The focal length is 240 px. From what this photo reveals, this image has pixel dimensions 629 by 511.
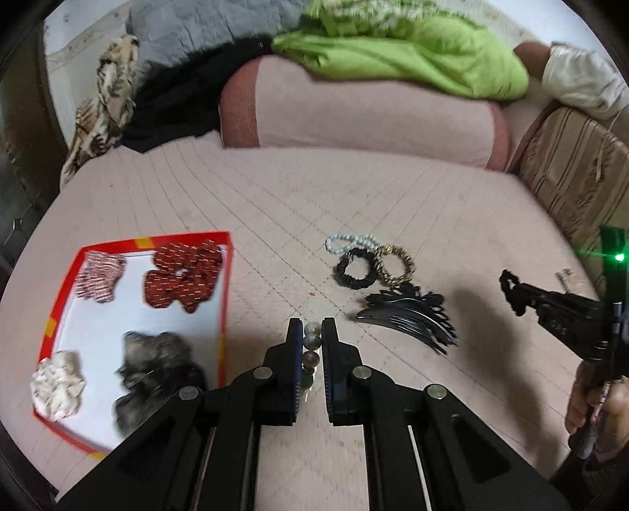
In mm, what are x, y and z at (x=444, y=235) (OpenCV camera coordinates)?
(199, -41, 326)

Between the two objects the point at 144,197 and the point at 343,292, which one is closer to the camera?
the point at 343,292

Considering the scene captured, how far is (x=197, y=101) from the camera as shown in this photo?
0.446 meters

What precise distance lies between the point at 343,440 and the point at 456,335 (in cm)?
16.3

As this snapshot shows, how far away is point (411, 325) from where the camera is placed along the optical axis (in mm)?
225

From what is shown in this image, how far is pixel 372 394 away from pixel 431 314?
0.599 feet

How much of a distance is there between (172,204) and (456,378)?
46.2 centimetres

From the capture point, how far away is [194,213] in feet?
1.091

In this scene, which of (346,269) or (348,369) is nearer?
(348,369)

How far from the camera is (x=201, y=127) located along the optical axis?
49.7 cm

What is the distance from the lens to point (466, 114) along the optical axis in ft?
1.425

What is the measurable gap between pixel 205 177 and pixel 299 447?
43.6 centimetres

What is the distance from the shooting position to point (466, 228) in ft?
1.115

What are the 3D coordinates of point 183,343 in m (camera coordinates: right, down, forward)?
(-0.104, 0.065, 0.169)

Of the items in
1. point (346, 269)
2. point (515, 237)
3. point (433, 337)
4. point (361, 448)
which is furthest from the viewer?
point (515, 237)

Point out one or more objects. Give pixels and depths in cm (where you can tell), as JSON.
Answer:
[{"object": "red box", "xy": [223, 298], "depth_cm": 23.7}, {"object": "blue-white bead bracelet", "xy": [348, 239]}, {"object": "black scrunchie", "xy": [351, 269], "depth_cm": 28.3}, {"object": "gold-black bracelet", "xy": [395, 265]}, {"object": "pearl bracelet", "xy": [312, 340]}, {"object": "black comb clip", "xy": [409, 314], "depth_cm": 22.3}]

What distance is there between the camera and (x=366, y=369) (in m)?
0.079

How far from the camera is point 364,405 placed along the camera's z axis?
68 mm
